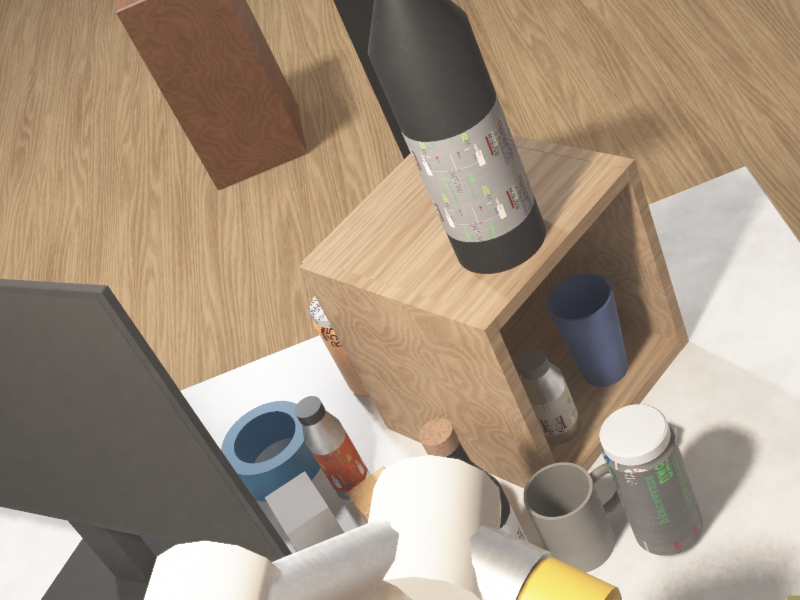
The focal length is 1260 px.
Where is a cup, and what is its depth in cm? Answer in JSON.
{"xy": [592, 332], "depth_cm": 126.7}
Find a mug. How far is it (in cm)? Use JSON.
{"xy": [579, 528], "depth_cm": 114.6}
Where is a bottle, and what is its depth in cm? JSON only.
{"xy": [549, 397], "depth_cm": 124.9}
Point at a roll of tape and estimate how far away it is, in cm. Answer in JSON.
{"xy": [260, 437], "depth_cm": 145.9}
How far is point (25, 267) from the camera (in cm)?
344.3
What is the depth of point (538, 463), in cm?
122.0
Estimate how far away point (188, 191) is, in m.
3.427
